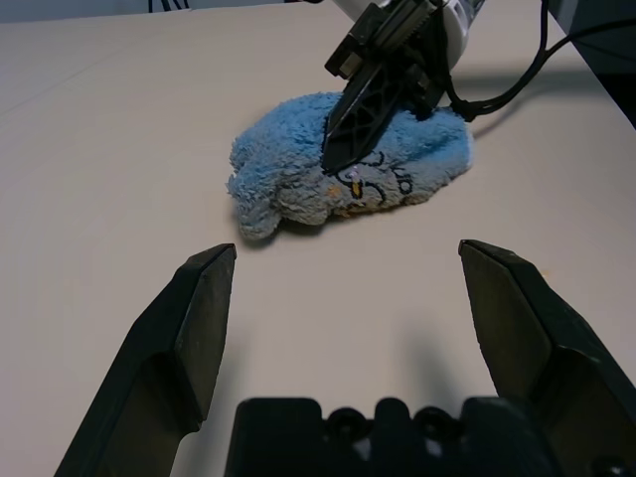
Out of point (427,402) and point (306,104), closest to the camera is point (427,402).
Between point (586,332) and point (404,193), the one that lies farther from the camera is point (404,193).
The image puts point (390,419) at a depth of 6.1 centimeters.
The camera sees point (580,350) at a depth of 7.5 centimeters.
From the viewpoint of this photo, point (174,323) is 8.0 centimeters away.
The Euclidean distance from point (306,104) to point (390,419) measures 19.4 centimeters.
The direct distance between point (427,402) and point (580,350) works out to 8.0 centimeters.
